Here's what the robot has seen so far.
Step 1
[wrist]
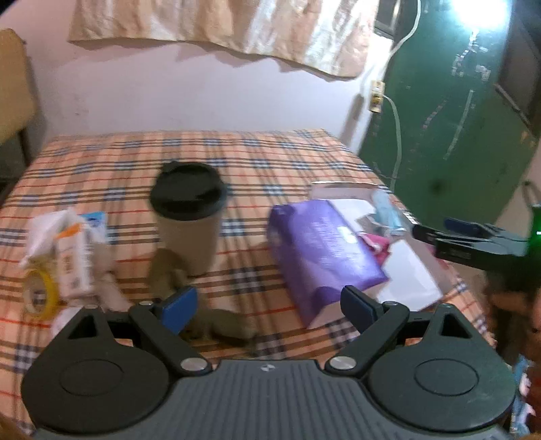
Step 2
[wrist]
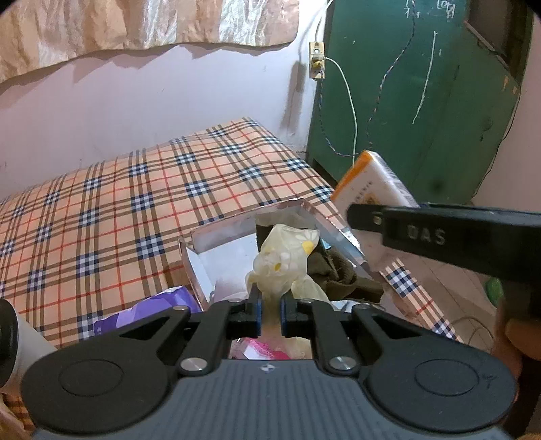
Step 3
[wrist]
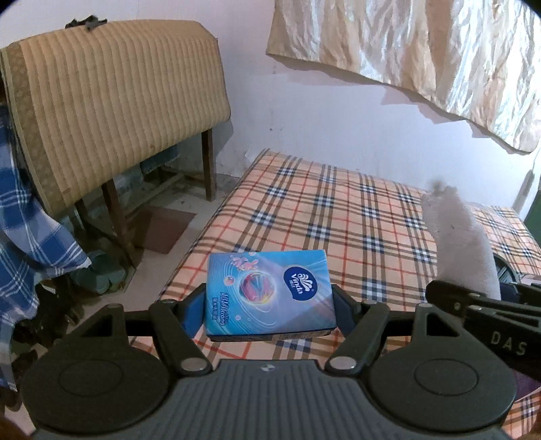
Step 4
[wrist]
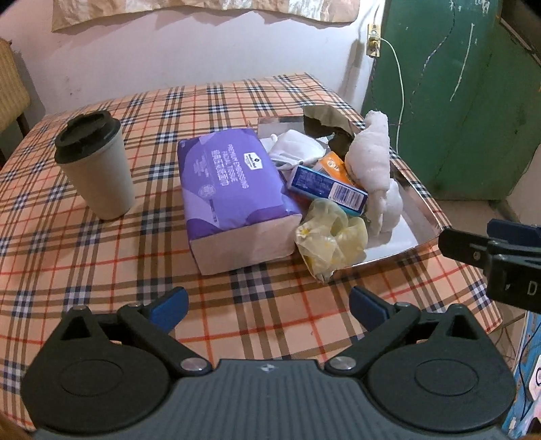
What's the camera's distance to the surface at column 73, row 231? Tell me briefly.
Estimated at 24.8cm.
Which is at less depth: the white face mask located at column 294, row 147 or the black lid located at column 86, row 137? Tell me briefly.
The black lid.
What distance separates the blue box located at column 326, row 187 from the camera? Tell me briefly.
The depth is 22.2cm.
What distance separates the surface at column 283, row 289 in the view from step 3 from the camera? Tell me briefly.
Its depth is about 12.5cm.
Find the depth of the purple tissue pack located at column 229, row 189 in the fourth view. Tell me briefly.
Around 21.0cm.
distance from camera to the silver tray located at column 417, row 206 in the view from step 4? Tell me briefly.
It's about 31.1cm away.
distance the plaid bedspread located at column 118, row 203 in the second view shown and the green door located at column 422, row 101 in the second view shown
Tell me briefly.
My estimate is 78.8cm.
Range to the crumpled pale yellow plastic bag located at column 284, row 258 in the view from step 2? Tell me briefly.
Somewhere near 12.8cm.
